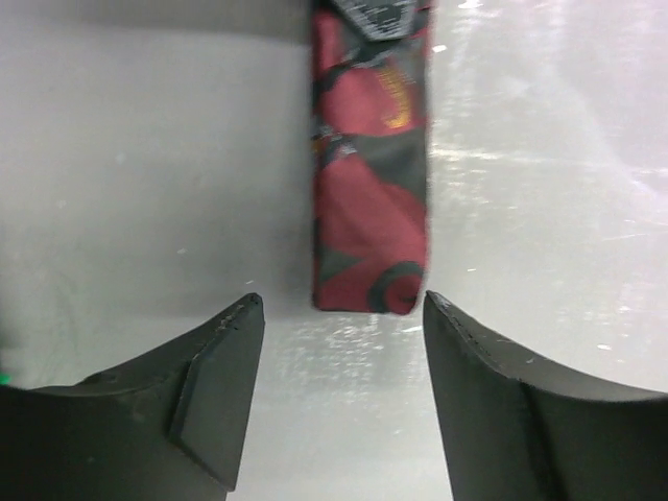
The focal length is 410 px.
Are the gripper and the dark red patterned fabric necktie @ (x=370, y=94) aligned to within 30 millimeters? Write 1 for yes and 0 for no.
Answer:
0
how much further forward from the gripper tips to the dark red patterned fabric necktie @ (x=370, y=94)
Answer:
2.8 centimeters.
